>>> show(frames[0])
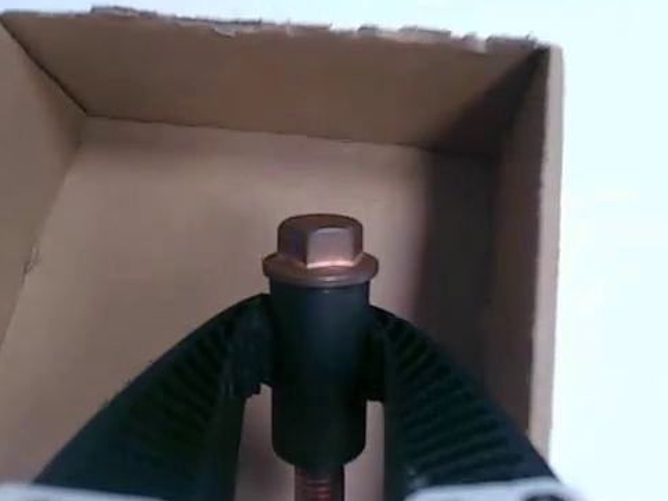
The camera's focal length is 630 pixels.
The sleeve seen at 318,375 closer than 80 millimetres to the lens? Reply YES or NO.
NO

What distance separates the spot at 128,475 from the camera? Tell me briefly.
83 millimetres.

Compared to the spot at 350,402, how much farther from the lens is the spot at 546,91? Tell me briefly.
Something like 32 millimetres.

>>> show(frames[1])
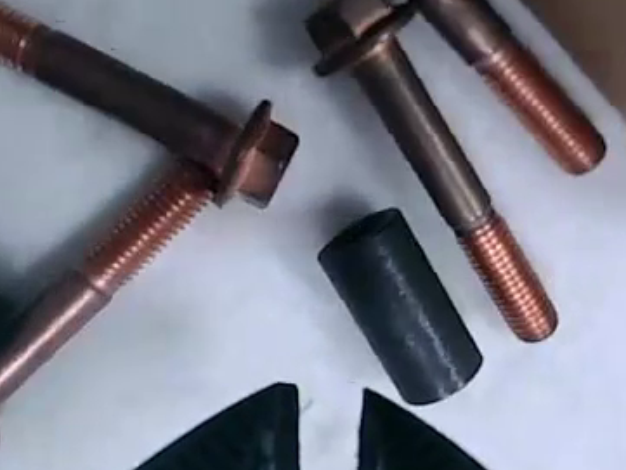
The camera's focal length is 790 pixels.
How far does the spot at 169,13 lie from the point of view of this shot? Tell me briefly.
It's roughly 143 millimetres from the lens.

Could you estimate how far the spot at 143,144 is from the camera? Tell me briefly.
Its depth is about 147 millimetres.

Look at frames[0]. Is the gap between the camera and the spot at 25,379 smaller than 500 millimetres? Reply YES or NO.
YES

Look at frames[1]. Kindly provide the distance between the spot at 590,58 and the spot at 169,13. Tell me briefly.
Close to 75 millimetres.

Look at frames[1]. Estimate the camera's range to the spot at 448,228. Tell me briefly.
Approximately 155 millimetres.

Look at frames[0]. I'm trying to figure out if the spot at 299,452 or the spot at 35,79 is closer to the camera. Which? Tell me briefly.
The spot at 299,452 is closer.

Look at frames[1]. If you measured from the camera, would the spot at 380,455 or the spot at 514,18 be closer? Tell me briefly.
The spot at 380,455, by the look of it.

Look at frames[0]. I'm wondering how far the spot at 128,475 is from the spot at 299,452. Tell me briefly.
I'd say 49 millimetres.

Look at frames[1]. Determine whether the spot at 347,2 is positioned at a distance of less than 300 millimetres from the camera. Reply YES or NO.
YES

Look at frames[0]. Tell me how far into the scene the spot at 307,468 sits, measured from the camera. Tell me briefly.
126 millimetres from the camera.

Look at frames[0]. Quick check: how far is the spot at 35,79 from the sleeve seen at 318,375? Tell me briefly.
It's about 148 millimetres.

